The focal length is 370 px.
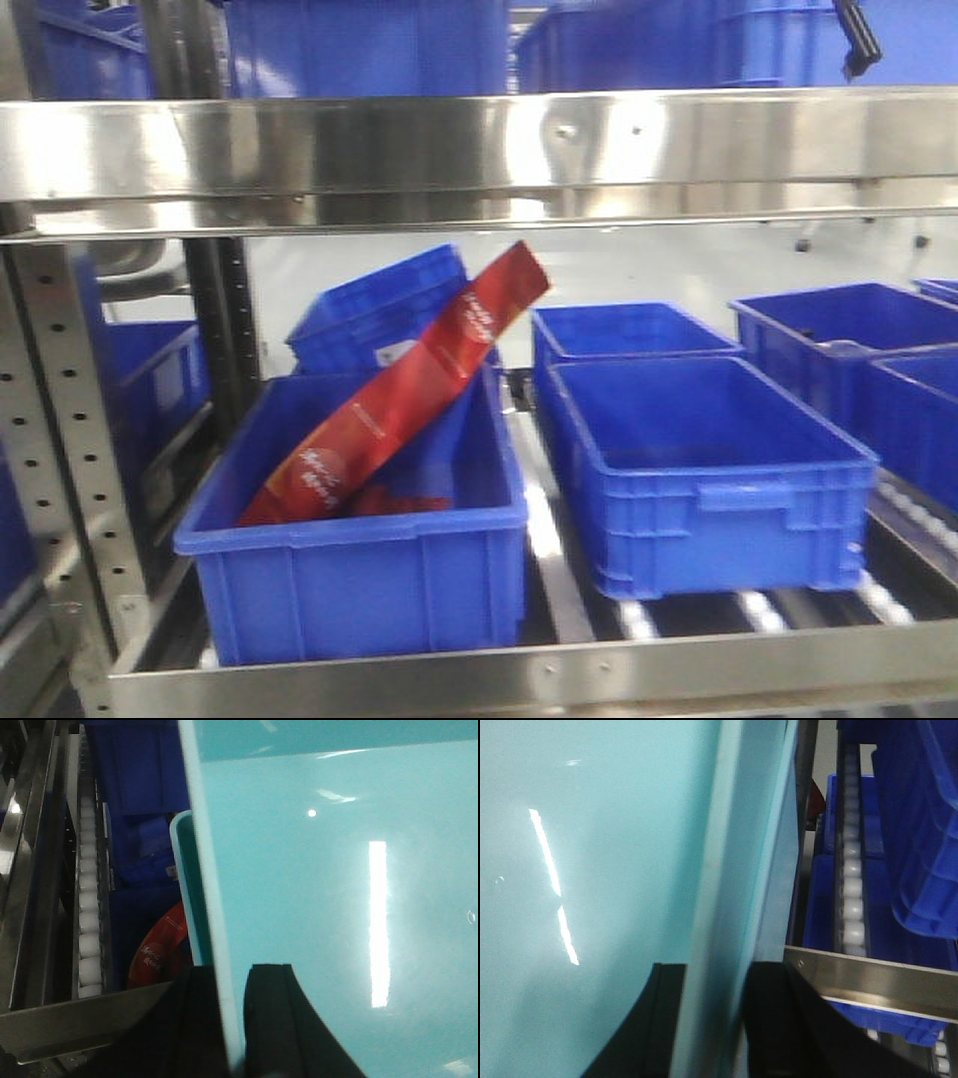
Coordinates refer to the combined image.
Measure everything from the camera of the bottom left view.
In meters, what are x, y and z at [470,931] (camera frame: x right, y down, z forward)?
(0.143, 0.029, 0.220)

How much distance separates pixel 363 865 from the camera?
0.215 metres

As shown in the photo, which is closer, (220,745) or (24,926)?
(220,745)

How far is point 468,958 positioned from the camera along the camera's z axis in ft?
0.706

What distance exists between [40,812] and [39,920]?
0.670 ft

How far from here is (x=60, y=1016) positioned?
37.4 cm

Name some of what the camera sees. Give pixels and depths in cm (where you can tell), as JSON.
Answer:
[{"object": "teal bin", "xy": [336, 869], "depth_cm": 21.4}, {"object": "red packet", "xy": [158, 952]}]

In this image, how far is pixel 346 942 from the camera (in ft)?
0.673

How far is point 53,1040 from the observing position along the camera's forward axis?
0.380m

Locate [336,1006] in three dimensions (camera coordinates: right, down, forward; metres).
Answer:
(0.058, 0.067, 0.200)

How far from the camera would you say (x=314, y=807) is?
0.220 m

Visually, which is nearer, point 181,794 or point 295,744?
point 295,744

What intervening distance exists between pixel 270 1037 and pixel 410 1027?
157mm

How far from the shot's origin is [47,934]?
460 mm

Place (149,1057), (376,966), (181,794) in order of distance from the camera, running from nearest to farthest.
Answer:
(149,1057) < (376,966) < (181,794)

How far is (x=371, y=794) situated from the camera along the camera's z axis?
0.226 meters

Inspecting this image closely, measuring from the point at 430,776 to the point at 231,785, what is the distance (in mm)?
127

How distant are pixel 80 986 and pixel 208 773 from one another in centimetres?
35.3
